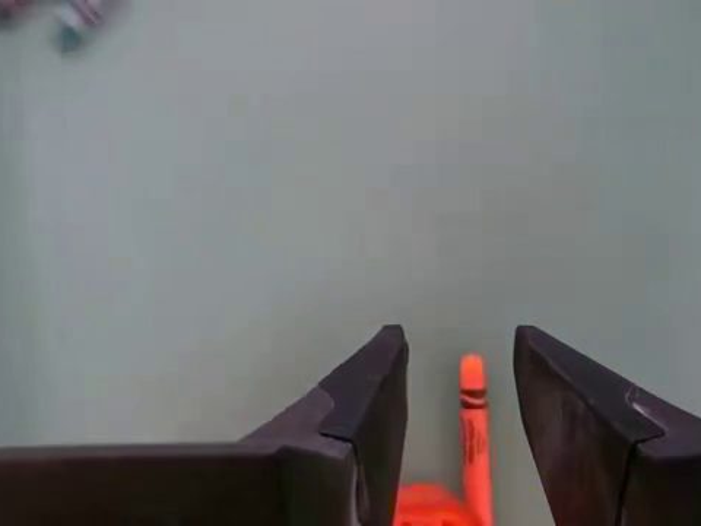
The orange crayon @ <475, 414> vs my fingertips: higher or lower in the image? lower
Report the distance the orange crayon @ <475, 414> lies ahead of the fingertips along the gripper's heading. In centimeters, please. 2 cm
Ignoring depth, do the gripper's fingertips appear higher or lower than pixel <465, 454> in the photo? higher
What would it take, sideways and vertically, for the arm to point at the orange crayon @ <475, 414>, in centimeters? 1 cm to the right, 3 cm down
